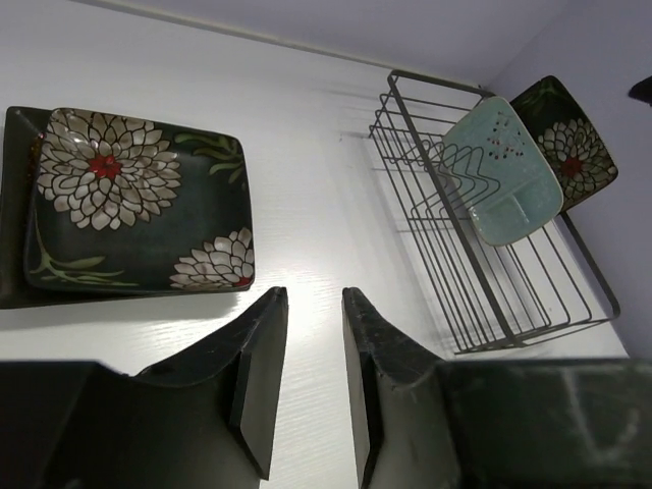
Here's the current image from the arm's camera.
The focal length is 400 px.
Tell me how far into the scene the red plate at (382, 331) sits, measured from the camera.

This image doesn't seem to have a red plate in it.

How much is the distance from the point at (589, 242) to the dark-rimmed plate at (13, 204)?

It's about 90.5 cm.

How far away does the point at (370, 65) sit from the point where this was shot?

About 74.7 cm.

